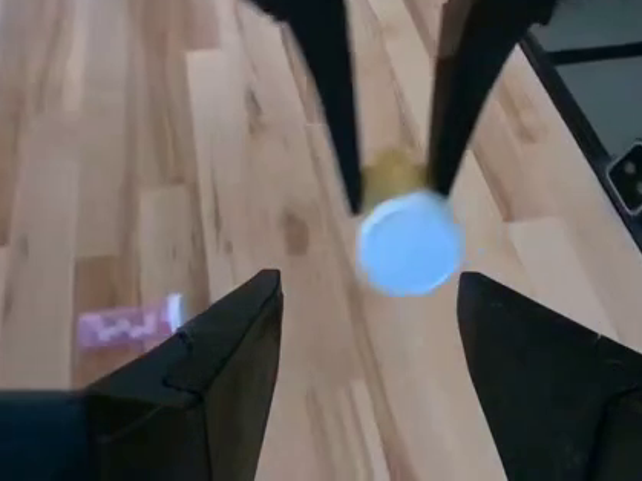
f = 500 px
how far to the white cap @ <411, 235> from gripper tips in each direction
(in centimetres) Say it as you would aloud.
=> Right one centimetre / up one centimetre / forward two centimetres.
